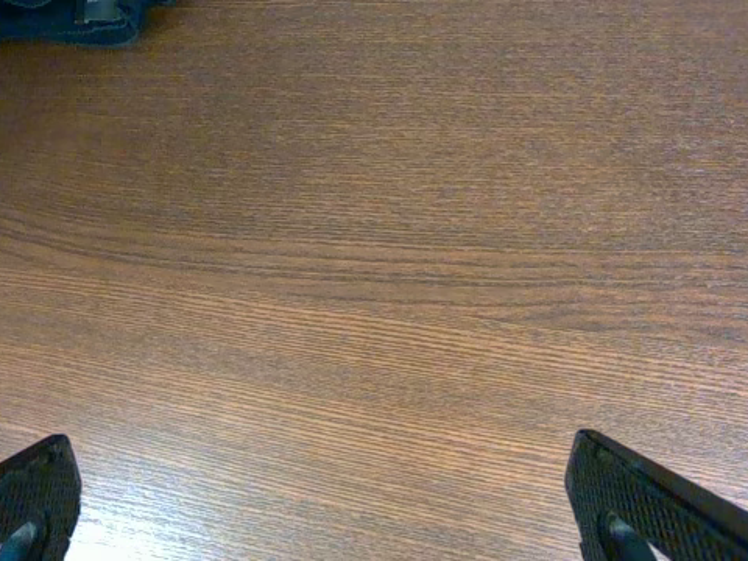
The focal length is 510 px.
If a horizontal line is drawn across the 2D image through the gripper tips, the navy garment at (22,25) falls above it.
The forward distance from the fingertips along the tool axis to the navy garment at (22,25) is 30.1 cm.
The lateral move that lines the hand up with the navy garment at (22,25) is 20.2 cm left.
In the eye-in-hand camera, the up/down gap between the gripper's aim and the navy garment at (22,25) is 7.9 cm up.
